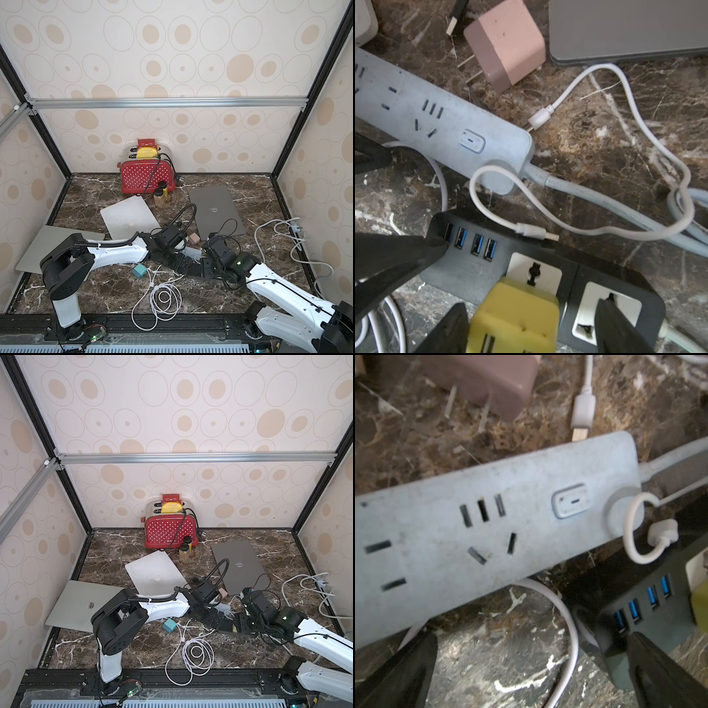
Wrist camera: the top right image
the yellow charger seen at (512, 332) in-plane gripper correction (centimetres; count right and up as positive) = (-0.9, -0.5)
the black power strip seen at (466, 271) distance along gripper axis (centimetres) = 4.3
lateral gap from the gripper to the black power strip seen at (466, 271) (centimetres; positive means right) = -4.5
